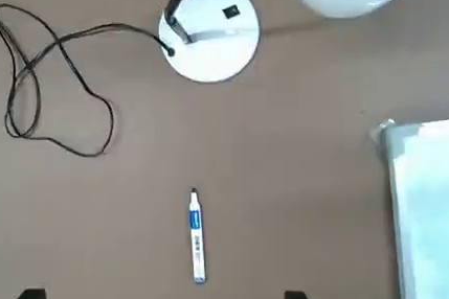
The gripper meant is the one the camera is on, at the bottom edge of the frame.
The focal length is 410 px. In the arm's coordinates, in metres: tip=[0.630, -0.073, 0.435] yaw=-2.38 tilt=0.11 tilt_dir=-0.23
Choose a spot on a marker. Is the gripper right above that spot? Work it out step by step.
Marker: pixel (197, 237)
Going straight down, the gripper lands at: (206, 190)
Gap right in the picture ≈ -0.015 m
Gap up in the picture ≈ -0.068 m
Picture right, in the arm's axes = (cos(yaw), sin(yaw)) = (cos(-2.38), sin(-2.38)) = (-0.724, -0.690)
Picture up, in the arm's axes = (-sin(yaw), cos(yaw)) = (0.690, -0.724)
Move = gap right × picture right + gap up × picture up = -0.015 × (-0.724, -0.690) + (-0.068) × (0.690, -0.724) = (-0.036, 0.060) m
New position = tip + move = (0.630, -0.073) + (-0.036, 0.060) = (0.594, -0.013) m
Length of the move = √((-0.036)² + 0.060²) = 0.070 m
Lined up (within 0.02 m)? 0.070 ≥ 0.02, so no
